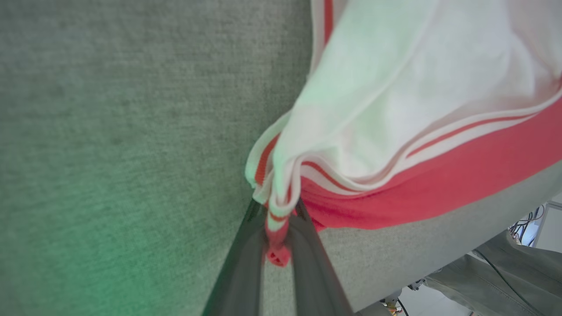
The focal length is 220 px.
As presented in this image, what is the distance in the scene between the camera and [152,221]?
8.1 cm

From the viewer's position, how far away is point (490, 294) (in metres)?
0.62

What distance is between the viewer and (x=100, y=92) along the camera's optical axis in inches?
2.33

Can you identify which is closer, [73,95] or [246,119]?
[73,95]

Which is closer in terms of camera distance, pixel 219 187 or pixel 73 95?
pixel 73 95

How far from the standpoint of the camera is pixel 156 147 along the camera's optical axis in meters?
0.07

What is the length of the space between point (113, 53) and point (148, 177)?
0.130ft

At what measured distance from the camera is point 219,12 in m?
0.06

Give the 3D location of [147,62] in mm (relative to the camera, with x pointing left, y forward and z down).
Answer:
(38, 61, -25)

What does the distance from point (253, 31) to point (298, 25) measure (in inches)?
0.68

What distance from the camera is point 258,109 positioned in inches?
3.20

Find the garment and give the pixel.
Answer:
(416, 87)

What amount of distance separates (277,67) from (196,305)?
0.375ft

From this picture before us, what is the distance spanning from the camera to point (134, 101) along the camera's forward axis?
63 millimetres

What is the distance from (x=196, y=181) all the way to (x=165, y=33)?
0.05 metres

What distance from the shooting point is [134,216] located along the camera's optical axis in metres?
0.08

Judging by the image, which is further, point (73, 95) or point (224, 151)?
point (224, 151)

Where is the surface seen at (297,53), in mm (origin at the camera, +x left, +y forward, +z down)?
(-7, 79, -36)
